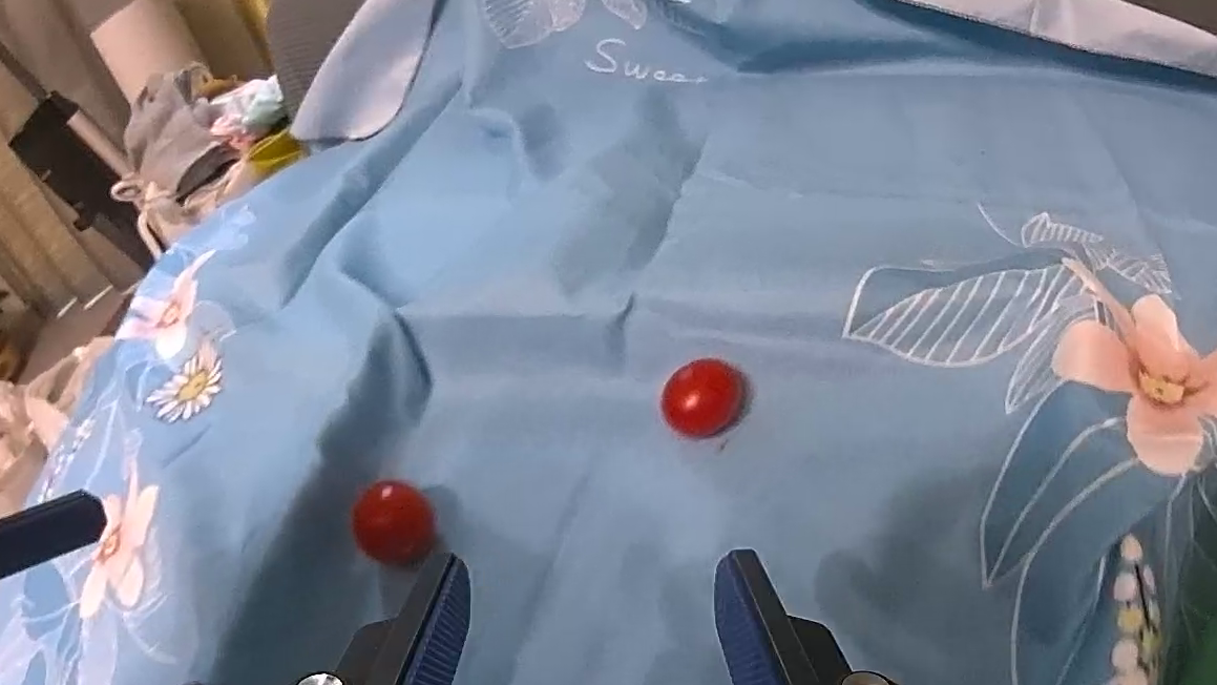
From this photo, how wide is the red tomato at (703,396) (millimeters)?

Probably around 29 mm.

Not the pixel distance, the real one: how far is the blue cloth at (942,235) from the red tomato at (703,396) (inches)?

Roughly 5.6 in.

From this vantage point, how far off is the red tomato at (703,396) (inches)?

Maybe 8.8 in.

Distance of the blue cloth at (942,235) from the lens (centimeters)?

25.4 cm from the camera.

